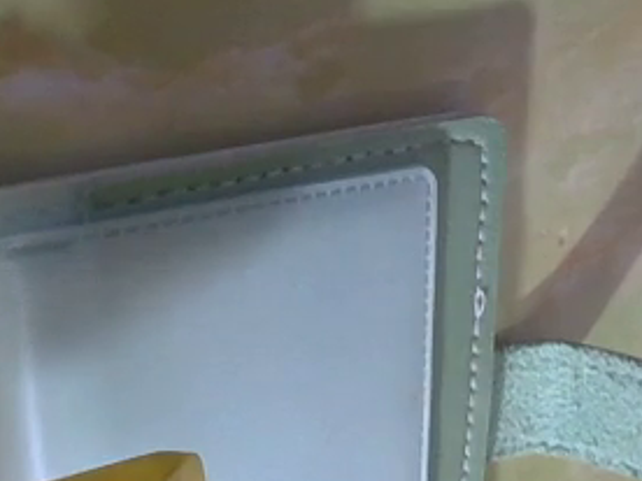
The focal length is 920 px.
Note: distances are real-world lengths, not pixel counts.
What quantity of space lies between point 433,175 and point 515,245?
0.096ft

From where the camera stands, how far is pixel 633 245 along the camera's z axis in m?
0.16

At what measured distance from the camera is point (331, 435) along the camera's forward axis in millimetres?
124

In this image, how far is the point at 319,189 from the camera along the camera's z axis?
4.36 inches

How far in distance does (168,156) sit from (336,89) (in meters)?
0.02

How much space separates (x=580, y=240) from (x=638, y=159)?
18mm

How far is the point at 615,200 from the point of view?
15.3cm

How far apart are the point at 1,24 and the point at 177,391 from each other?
0.146 ft

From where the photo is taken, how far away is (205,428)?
0.11 meters

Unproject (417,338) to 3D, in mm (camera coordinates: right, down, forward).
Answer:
(14, 13, 127)

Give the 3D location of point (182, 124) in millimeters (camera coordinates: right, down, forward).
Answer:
(-15, -13, 105)

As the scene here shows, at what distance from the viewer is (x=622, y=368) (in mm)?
144

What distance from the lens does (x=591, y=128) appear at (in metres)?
0.14

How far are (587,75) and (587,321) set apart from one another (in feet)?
0.15

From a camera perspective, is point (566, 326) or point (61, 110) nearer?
point (61, 110)

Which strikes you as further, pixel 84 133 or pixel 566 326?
pixel 566 326

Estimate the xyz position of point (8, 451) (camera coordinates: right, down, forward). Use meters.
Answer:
(-0.031, 0.021, 0.097)

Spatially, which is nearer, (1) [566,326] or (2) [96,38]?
(2) [96,38]

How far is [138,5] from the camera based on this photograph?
0.10 meters

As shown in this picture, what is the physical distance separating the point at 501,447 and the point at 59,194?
0.295 feet

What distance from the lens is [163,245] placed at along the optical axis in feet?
0.33
